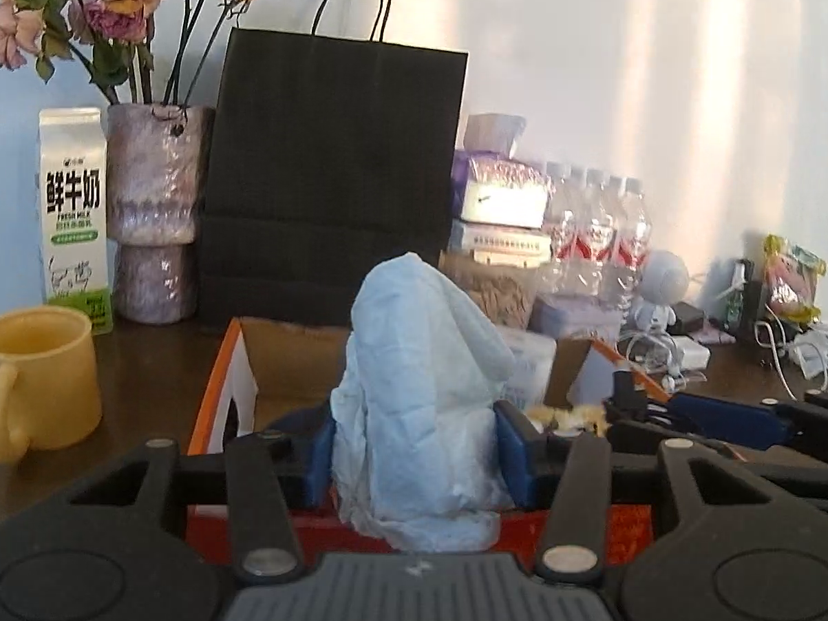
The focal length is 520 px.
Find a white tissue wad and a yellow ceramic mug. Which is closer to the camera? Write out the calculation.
White tissue wad: at (426, 365), depth ≈ 12.0 cm
Yellow ceramic mug: at (40, 392), depth ≈ 27.4 cm
Comparison: 12.0 < 27.4
Closer: white tissue wad
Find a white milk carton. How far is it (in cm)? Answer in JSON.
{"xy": [71, 135], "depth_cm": 41.0}
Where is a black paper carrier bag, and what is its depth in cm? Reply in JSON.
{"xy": [334, 138], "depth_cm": 51.2}
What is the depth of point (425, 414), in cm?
11.5
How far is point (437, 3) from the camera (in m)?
0.588
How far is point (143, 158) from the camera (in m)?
0.463
